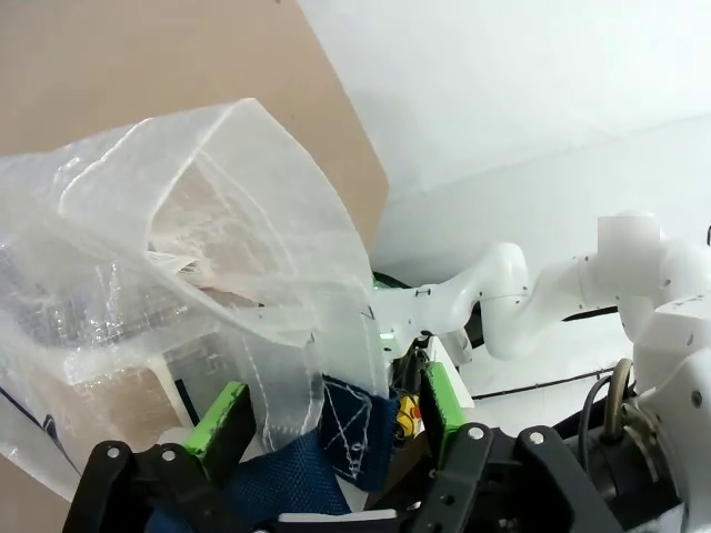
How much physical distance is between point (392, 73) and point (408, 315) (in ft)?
2.761

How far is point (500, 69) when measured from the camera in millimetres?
1140

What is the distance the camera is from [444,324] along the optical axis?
0.813 metres

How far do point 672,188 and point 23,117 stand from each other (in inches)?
74.36

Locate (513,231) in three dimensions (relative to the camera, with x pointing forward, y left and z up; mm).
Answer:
(1645, -686, 176)

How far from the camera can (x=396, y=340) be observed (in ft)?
2.853

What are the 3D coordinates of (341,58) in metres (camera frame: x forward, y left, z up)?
(1.191, 0.044, 0.700)

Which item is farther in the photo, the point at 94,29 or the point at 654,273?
the point at 654,273

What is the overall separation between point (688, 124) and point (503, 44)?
848mm

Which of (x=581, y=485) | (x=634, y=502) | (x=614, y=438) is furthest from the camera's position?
(x=614, y=438)

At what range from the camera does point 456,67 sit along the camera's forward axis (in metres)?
1.163

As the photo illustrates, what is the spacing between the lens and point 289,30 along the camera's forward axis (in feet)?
1.894

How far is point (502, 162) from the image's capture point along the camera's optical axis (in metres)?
1.455

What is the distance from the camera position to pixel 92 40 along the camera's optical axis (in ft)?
0.893

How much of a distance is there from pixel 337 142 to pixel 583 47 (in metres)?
0.979

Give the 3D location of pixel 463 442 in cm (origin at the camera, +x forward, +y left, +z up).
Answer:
(9.6, -2.8, -4.4)

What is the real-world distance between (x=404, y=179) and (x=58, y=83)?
4.727 ft

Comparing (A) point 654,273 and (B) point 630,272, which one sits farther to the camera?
(B) point 630,272

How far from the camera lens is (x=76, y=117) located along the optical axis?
263mm

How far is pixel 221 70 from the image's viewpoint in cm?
43.0

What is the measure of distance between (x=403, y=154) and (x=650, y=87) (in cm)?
99.5

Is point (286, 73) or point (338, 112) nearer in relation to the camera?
point (286, 73)

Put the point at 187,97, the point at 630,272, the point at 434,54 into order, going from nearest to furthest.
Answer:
the point at 187,97
the point at 630,272
the point at 434,54
